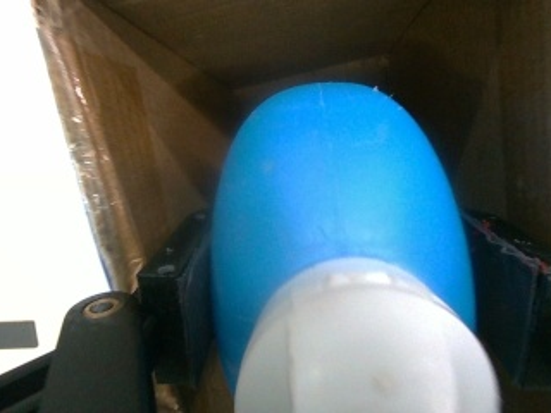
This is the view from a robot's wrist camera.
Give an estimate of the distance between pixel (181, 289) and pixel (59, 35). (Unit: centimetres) 5.2 cm
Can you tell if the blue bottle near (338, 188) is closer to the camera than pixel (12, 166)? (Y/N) Y
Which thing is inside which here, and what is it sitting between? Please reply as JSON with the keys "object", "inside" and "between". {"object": "blue bottle with a white cap", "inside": "cardboard box", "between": "two black gripper fingers"}
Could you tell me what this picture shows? A close-up view from a gripper shows a smooth blue bottle with a white cap between two black fingers, in a brown cardboard box with shiny tape along its edge.
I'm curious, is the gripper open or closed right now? The gripper's fingers are apart, with one on each side of the object between them.
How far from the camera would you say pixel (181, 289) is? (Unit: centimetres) 6.8 cm
